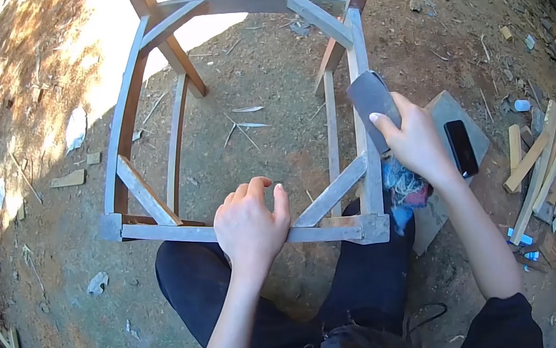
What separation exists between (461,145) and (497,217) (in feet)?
1.29

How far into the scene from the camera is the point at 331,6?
404mm

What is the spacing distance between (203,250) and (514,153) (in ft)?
3.82

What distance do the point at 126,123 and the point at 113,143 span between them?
3.7 centimetres

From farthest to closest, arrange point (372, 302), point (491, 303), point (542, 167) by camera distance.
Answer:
1. point (542, 167)
2. point (372, 302)
3. point (491, 303)

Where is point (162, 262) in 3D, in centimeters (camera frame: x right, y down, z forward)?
(-25.1, 18.7, 51.1)

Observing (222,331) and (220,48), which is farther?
(220,48)

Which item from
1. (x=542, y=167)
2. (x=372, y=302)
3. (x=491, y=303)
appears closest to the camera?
(x=491, y=303)

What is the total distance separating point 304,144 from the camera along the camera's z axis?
78.0 centimetres

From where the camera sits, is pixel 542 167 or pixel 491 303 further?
pixel 542 167

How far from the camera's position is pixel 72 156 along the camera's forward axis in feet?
2.55

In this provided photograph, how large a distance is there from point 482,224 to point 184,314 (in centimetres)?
53.0

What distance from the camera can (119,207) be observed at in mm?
329

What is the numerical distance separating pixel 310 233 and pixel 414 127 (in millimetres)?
175

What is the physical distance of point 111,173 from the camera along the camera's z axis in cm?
32.5

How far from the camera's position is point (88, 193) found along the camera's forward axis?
75.1 cm

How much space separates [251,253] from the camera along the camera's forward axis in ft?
0.93

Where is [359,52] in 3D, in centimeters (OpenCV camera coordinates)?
(12.1, -18.8, 36.5)

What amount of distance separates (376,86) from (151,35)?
0.37 meters

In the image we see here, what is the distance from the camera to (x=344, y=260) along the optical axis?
488mm

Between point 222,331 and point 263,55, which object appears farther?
point 263,55

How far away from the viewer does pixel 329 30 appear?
0.39 meters

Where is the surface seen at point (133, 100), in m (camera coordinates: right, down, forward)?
(-0.233, -0.116, 0.370)
